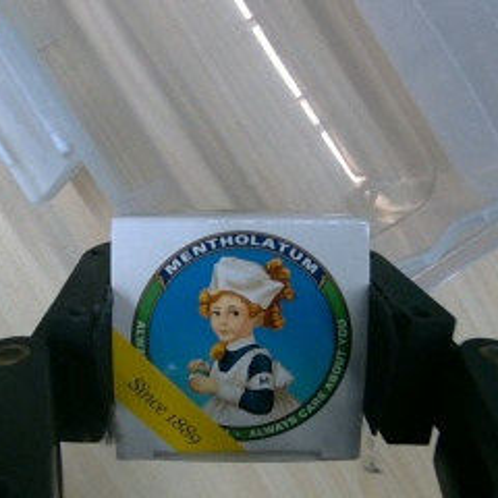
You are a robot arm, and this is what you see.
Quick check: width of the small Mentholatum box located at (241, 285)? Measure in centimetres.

4.6 centimetres.

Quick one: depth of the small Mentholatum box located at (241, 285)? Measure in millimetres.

81 millimetres.

